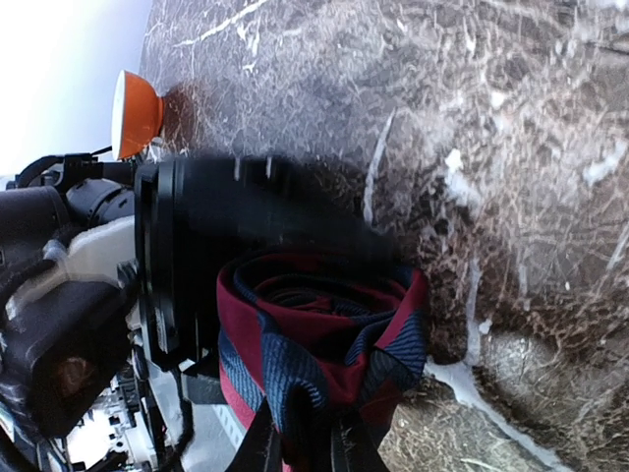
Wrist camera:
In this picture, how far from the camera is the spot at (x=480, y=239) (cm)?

9.5

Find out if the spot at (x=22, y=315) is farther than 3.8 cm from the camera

yep

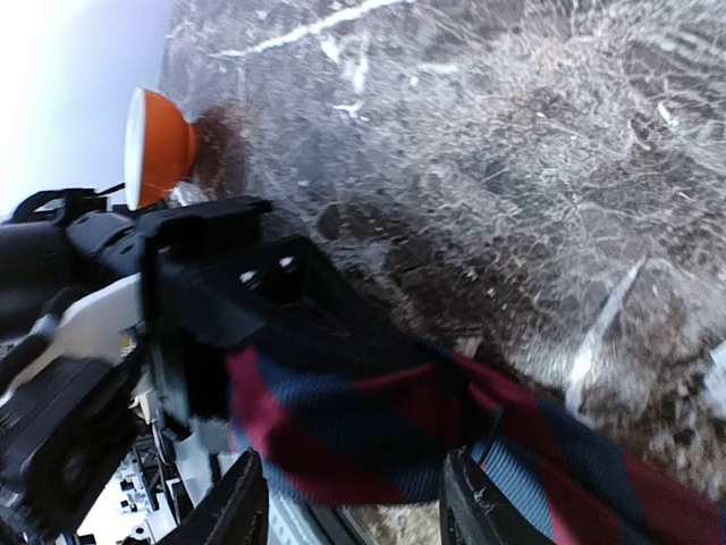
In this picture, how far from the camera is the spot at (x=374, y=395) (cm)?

9.9

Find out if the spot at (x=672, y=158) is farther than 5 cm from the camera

yep

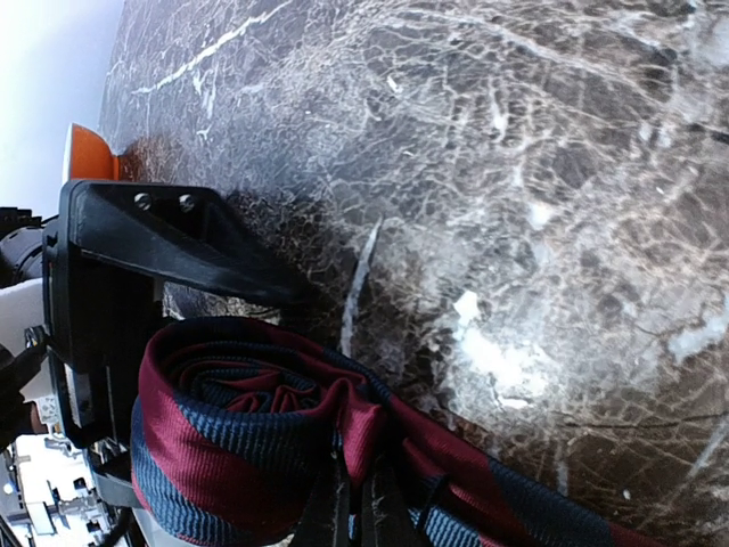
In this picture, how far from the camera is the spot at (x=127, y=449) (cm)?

14.0

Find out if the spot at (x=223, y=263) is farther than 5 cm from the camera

yep

